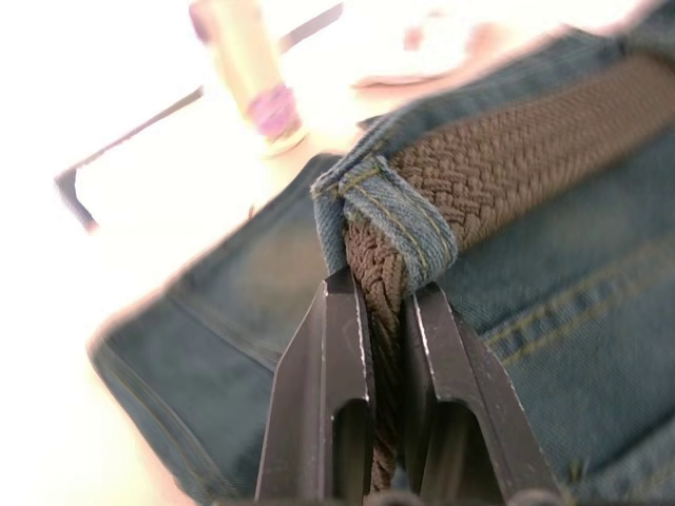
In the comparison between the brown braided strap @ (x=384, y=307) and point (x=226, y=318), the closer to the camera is the brown braided strap @ (x=384, y=307).
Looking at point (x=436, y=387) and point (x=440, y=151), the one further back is point (x=440, y=151).
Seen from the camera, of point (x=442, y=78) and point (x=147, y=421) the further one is point (x=442, y=78).
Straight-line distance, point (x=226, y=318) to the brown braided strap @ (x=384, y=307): 0.221 meters.
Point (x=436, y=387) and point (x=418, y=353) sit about 0.007 meters from each other.
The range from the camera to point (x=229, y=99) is 0.401 meters.
